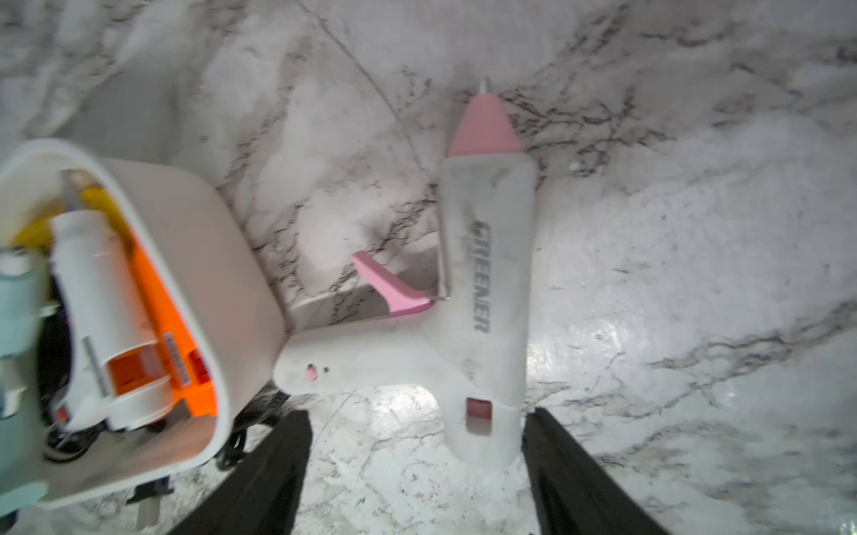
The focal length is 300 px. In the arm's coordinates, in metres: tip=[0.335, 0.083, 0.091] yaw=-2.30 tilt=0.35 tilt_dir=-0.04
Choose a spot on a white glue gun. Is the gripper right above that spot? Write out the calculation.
White glue gun: at (450, 346)
Where the gripper would land: (442, 359)
Offset right in the picture ≈ 0.004 m
Offset up in the picture ≈ 0.006 m
Picture right, in the arm's axes = (cos(yaw), sin(yaw)) = (cos(-2.30), sin(-2.30)) = (-0.666, -0.746)
Picture up, in the arm's axes = (-sin(yaw), cos(yaw)) = (0.746, -0.666)
Move = offset right × picture right + offset up × picture up = 0.004 × (-0.666, -0.746) + 0.006 × (0.746, -0.666) = (0.002, -0.007) m
New position = tip + move = (0.335, 0.083) + (0.002, -0.007) = (0.337, 0.076) m
Distance to move = √(0.002² + (-0.007)²) = 0.007 m
Lined up (within 0.02 m)? 0.007 < 0.02, so yes
